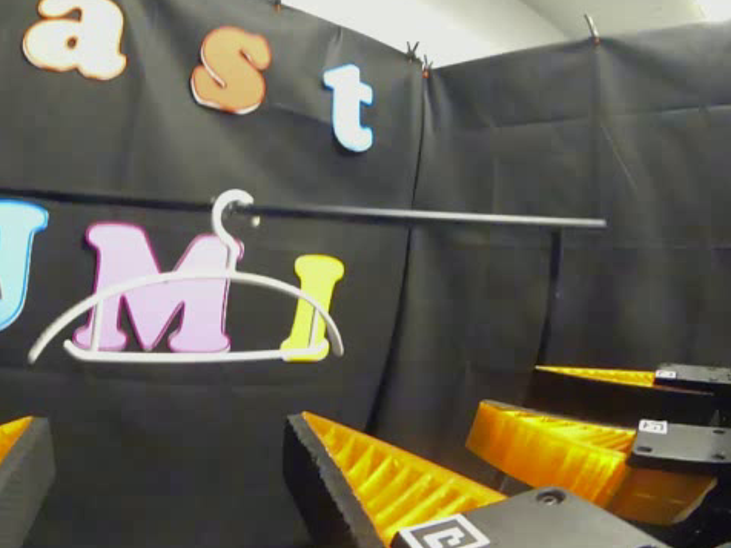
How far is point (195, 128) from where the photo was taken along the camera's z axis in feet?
3.235

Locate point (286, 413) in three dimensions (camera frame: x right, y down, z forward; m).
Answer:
(-0.166, 0.384, 1.144)

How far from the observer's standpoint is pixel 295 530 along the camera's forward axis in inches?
47.66

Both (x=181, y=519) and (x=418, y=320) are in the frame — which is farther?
(x=418, y=320)

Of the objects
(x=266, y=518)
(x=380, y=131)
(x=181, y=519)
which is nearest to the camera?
(x=181, y=519)

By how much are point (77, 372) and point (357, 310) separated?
0.687 meters

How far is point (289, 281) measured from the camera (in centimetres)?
112.4

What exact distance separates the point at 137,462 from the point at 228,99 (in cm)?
96.5

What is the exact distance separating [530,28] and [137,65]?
284.4 cm

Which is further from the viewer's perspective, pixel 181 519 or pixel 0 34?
pixel 181 519

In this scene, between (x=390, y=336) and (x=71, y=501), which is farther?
(x=390, y=336)

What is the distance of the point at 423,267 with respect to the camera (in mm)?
1316

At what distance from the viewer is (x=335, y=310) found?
3.977ft

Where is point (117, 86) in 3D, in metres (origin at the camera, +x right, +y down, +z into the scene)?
(-0.505, -0.451, 0.865)

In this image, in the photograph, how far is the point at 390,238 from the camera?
1319mm

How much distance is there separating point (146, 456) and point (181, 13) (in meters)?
1.187

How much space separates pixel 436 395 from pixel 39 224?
993 millimetres

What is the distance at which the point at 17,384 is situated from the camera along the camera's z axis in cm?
74.5

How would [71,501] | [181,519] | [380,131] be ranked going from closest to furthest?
1. [71,501]
2. [181,519]
3. [380,131]

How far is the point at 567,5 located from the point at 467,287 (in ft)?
9.214

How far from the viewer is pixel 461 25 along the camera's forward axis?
7.511 feet

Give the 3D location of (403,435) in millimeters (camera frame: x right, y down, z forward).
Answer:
(127, 462, 1210)

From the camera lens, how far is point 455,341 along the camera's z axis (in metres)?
1.204
